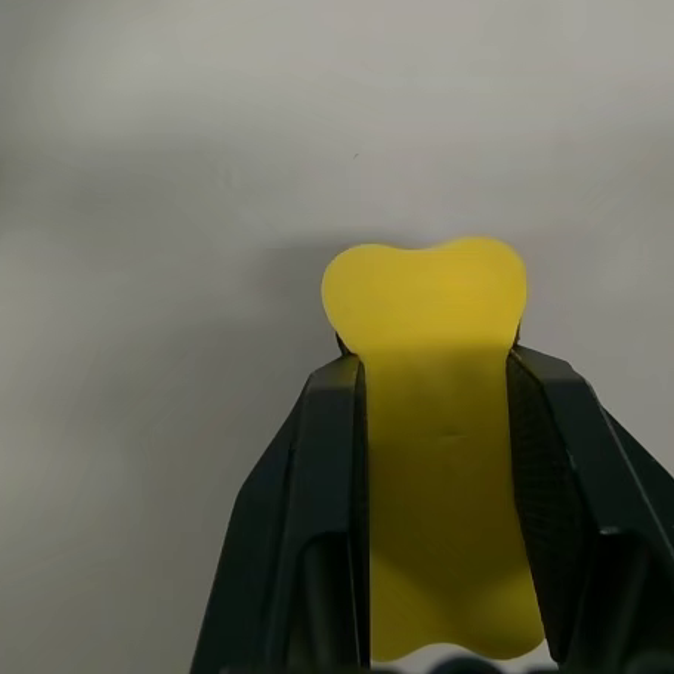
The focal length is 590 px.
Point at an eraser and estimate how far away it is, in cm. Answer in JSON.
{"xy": [430, 305], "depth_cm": 9.5}
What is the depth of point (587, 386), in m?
0.07
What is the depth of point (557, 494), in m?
0.07
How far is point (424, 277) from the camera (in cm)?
9.7
